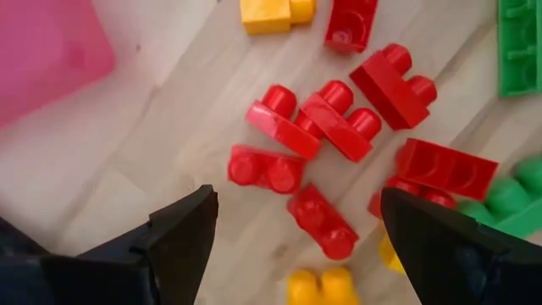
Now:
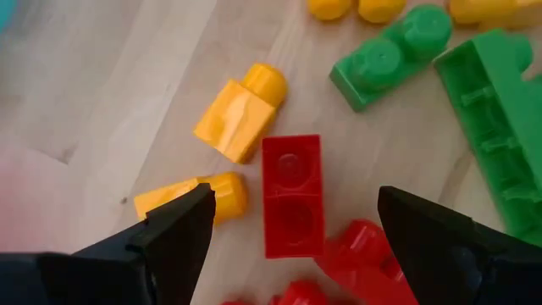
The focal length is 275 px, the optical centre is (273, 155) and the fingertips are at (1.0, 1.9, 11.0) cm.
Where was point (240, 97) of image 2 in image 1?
out of view
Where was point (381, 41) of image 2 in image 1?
out of view
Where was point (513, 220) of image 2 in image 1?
[506, 76]
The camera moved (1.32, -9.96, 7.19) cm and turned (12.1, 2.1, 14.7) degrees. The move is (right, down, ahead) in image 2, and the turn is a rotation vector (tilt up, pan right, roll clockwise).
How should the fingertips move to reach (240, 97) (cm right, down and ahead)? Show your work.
Match in image 1: out of view, so can't triangulate
Depth ≈ 15.6 cm
Right of the camera = (x − centre x) × depth ÷ focal length = (240 − 273) × 15.6 ÷ 275 = -1.9 cm
Down from the camera = (y − centre y) × depth ÷ focal length = (97 − 155) × 15.6 ÷ 275 = -3.3 cm
Offset = (right, down, depth) − fingertips = (-1.9, -3.3, 15.6) − (1.0, 1.9, 11.0) = (-2.9, -5.2, 4.6) cm
Between the fingers? no
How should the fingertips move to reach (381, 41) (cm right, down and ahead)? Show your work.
Match in image 1: out of view, so can't triangulate
Depth ≈ 15.2 cm
Right of the camera = (x − centre x) × depth ÷ focal length = (381 − 273) × 15.2 ÷ 275 = 6.0 cm
Down from the camera = (y − centre y) × depth ÷ focal length = (41 − 155) × 15.2 ÷ 275 = -6.3 cm
Offset = (right, down, depth) − fingertips = (6.0, -6.3, 15.2) − (1.0, 1.9, 11.0) = (5.0, -8.2, 4.2) cm
Between the fingers? no
